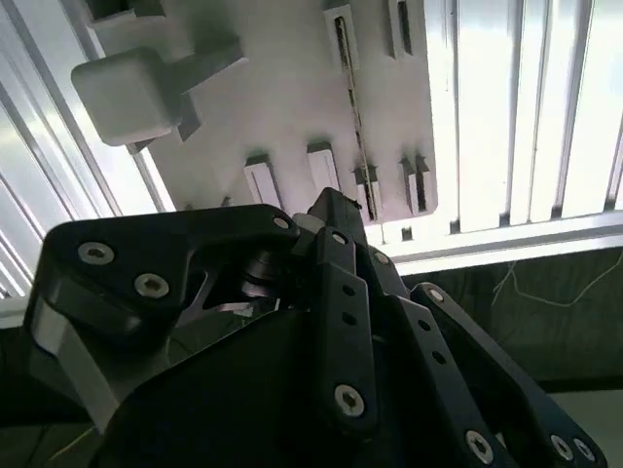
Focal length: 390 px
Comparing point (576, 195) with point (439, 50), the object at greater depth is point (576, 195).
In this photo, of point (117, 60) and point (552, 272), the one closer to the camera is point (117, 60).
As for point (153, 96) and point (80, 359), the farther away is point (153, 96).
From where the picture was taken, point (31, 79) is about 273 mm away.
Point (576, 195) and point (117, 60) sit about 325 mm from each other.
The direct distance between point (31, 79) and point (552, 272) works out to 1481 mm.
